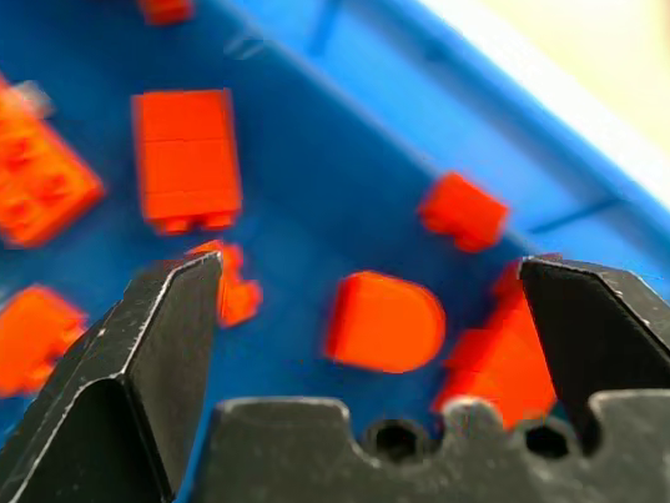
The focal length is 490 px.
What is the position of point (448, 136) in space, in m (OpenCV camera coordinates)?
(0.043, -0.043, 0.187)

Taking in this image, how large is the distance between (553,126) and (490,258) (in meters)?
0.06

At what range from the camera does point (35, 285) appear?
6.44 inches

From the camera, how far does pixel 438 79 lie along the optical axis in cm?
16.8

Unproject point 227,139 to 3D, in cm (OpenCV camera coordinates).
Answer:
(-3.8, -4.0, 17.5)

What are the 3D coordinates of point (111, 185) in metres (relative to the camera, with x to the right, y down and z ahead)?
(-0.079, -0.023, 0.174)

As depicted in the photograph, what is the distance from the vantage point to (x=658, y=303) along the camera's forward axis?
6.9 centimetres

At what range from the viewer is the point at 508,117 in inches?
6.47

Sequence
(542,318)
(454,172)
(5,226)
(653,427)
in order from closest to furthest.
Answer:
(653,427) → (542,318) → (5,226) → (454,172)

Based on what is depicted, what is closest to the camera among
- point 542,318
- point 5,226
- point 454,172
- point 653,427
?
point 653,427

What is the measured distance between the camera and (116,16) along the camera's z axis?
0.620ft

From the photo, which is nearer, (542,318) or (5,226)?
(542,318)

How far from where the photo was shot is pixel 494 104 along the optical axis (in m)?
0.16

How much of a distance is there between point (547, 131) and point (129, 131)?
0.15m

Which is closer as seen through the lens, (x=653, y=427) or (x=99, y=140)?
(x=653, y=427)

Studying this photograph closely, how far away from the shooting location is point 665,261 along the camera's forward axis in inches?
6.71

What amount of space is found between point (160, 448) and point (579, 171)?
0.15 m

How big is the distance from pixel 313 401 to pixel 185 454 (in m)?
0.03

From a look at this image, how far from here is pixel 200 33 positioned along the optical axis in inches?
7.64

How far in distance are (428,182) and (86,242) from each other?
0.431 feet

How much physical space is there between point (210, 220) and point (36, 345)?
6.6cm

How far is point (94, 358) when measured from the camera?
61 millimetres
